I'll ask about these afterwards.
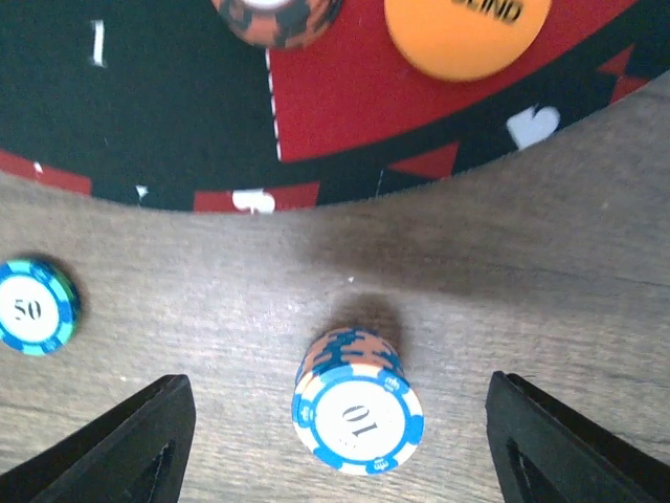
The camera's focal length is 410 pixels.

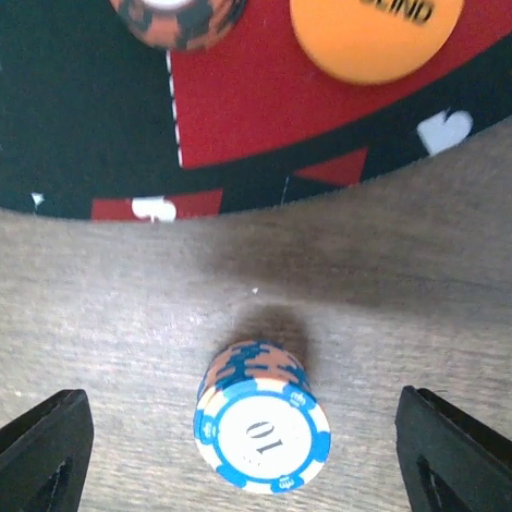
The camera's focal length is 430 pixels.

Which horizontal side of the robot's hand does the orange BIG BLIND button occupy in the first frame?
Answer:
right
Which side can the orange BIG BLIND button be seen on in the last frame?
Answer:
right
